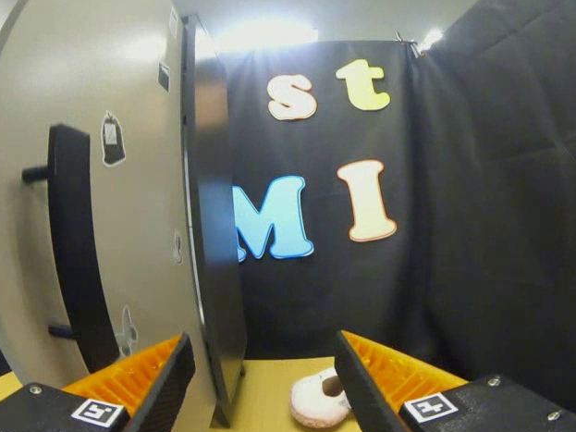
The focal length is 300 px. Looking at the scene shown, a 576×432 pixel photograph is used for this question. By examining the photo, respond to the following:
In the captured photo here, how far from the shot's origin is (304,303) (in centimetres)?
90.0

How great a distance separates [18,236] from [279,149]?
3.137 feet

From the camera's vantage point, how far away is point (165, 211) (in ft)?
1.046

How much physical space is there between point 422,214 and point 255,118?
710 millimetres

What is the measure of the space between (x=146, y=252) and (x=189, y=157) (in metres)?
0.187

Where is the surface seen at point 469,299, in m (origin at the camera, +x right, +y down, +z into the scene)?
(0.526, 0.273, 0.708)

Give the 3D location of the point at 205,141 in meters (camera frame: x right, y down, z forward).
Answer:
(-0.131, -0.135, 0.450)

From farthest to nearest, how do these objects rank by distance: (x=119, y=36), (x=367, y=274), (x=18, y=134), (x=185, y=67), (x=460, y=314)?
(x=367, y=274) > (x=460, y=314) > (x=185, y=67) > (x=119, y=36) > (x=18, y=134)

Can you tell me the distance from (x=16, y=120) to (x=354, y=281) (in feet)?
3.061

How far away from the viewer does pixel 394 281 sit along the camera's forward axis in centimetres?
89.9

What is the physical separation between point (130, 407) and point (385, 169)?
1.013 m

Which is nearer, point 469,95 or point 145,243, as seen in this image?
point 145,243

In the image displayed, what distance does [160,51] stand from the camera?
0.990 feet

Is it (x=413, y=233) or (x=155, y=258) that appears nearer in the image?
(x=155, y=258)

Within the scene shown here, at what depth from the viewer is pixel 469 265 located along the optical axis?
0.737m

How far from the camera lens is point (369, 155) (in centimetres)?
98.7

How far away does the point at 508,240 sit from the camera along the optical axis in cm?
61.1

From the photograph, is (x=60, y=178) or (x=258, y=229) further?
(x=258, y=229)

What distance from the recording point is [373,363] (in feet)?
0.377

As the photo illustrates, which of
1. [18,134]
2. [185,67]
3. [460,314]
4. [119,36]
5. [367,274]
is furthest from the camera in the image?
[367,274]

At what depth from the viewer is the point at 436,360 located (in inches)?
30.12

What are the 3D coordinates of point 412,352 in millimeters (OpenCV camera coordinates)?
(432, 523, 842)

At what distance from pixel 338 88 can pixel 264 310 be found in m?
0.954
